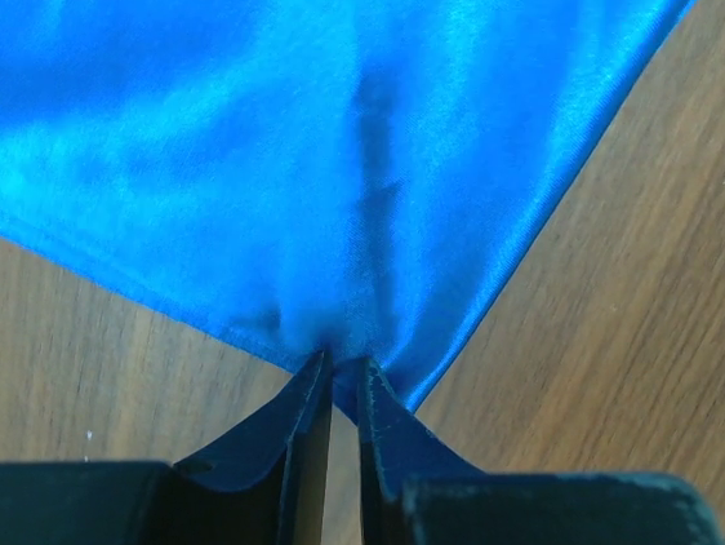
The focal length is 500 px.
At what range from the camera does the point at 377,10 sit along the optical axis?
0.402ft

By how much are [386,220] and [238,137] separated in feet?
0.145

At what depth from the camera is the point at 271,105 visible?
0.422 ft

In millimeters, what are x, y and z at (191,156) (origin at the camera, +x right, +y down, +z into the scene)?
(-44, -30, 131)

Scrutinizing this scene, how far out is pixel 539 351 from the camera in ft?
0.510

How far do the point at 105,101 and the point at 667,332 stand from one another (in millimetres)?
175

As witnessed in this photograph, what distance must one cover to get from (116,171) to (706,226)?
16.7 cm

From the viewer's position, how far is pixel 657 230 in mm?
146

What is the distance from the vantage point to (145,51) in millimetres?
124

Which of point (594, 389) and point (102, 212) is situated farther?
point (594, 389)

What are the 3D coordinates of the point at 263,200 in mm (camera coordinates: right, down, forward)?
(-26, -19, 136)

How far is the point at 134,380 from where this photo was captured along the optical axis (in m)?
0.152

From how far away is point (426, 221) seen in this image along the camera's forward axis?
137mm

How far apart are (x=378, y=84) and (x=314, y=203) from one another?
35 mm

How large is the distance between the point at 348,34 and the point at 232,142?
4.0 cm

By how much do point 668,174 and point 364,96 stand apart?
89mm

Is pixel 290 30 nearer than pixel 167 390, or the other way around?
pixel 290 30

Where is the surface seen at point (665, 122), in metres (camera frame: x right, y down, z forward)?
(0.084, -0.042, 0.137)

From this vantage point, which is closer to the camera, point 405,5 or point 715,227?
point 405,5

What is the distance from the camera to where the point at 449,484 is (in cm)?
3.2

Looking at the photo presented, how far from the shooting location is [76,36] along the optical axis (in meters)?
0.123
